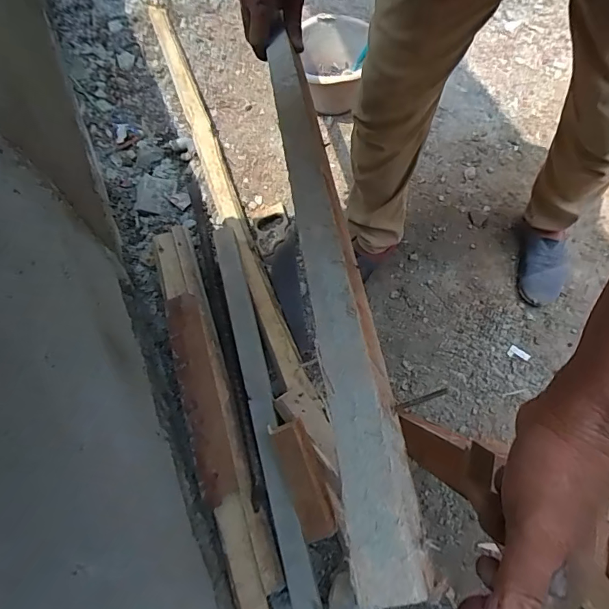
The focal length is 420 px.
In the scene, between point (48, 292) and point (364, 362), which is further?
point (48, 292)

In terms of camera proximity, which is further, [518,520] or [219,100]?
[219,100]

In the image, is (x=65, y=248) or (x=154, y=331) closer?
(x=65, y=248)

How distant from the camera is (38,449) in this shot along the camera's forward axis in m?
0.359

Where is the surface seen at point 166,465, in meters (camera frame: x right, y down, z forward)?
(-0.219, 0.257, 0.685)

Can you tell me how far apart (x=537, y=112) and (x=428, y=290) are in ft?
2.349

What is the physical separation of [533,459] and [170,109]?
1334 mm

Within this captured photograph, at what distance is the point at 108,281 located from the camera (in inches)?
29.27

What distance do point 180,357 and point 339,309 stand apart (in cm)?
64.1

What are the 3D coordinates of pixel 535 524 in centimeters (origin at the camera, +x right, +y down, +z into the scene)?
(11.1, 10.5, 19.9)

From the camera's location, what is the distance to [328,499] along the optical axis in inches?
30.24

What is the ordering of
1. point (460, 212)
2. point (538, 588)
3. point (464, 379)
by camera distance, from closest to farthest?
point (538, 588) < point (464, 379) < point (460, 212)

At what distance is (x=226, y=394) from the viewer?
86.9cm

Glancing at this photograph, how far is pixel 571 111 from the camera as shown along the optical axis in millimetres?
644

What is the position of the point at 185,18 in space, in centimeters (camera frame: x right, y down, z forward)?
(-38.8, -94.1, 136.0)

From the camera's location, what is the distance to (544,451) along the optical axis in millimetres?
215

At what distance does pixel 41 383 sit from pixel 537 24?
1745 millimetres

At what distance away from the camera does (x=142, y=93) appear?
127.7 cm

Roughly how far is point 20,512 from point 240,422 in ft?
1.767

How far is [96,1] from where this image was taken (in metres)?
1.385

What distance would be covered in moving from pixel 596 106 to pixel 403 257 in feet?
1.634

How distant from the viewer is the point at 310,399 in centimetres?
83.6

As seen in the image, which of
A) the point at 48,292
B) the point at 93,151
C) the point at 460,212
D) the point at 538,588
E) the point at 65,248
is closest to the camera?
the point at 538,588
